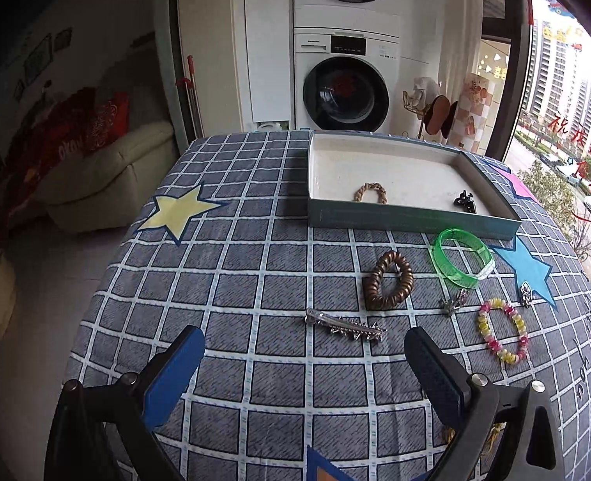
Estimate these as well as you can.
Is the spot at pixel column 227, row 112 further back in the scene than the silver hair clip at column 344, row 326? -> Yes.
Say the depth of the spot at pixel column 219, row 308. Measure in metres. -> 0.189 metres.
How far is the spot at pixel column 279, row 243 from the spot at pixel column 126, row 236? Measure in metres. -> 0.213 metres.
